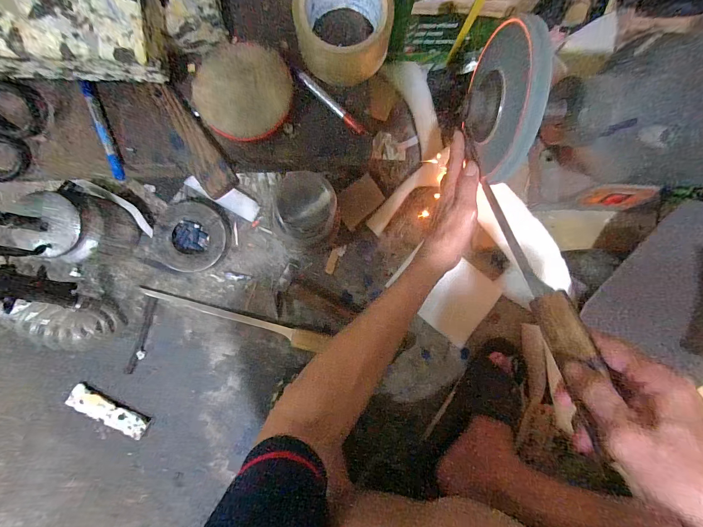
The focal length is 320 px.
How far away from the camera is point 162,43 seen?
296 millimetres

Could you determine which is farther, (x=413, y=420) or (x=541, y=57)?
(x=413, y=420)

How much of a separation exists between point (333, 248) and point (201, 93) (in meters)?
0.29

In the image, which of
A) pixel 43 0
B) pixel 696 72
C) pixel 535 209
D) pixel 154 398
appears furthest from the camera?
pixel 154 398

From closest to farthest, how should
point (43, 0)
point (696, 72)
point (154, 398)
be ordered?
1. point (43, 0)
2. point (696, 72)
3. point (154, 398)

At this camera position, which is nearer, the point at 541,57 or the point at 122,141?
the point at 541,57

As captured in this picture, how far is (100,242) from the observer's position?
1.499 ft

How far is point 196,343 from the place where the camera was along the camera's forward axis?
0.53m

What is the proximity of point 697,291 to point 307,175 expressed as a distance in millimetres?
525

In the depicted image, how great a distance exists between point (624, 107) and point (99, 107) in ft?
1.80

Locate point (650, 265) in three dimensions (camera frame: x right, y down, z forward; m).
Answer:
(0.386, 0.003, 0.413)

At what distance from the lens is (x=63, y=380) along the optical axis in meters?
0.52

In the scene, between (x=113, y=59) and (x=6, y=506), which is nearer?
(x=113, y=59)

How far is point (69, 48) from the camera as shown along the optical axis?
0.26 metres

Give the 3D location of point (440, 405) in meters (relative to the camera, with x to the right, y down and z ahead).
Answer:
(0.150, 0.238, 0.537)

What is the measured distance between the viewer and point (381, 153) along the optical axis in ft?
1.82

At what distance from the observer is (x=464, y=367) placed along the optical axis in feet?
1.79

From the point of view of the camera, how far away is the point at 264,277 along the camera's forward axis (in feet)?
1.80

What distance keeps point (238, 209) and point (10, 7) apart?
1.008 ft

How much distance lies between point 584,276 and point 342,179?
0.43 meters

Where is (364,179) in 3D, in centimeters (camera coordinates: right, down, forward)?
(2.2, -14.2, 53.8)

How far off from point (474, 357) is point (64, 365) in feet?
2.19

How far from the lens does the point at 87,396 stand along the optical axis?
0.52 metres
